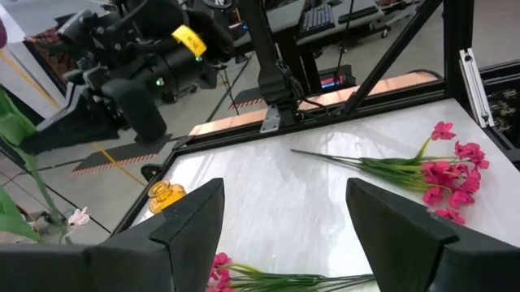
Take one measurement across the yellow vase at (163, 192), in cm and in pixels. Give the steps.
True span ≈ 6.3 cm
Edges: (149, 202), (178, 184)
Apparent span = √((178 - 149)² + (202 - 184)²) = 34 px
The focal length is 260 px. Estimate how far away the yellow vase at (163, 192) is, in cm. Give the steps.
Distance = focal length × true span / apparent span = 260 × 6.3 / 34 = 48.2 cm
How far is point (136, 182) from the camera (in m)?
2.63
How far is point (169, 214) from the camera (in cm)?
7.4
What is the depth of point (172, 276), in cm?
6.1
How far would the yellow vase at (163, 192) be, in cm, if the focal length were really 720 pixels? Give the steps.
Distance = focal length × true span / apparent span = 720 × 6.3 / 34 = 133.4 cm
